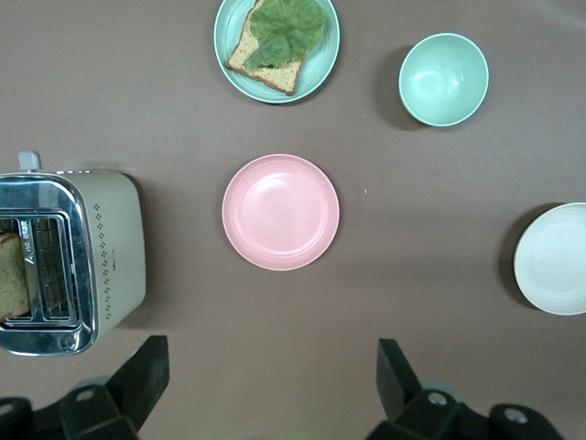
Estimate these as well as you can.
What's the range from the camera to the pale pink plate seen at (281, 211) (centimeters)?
62.4 centimeters

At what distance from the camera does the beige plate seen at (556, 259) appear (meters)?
0.606 meters

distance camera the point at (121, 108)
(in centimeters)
60.1 centimeters

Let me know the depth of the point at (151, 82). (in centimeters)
59.3 centimeters

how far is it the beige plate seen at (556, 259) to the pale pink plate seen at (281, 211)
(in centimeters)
48.2 centimeters

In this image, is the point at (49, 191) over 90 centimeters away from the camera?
no

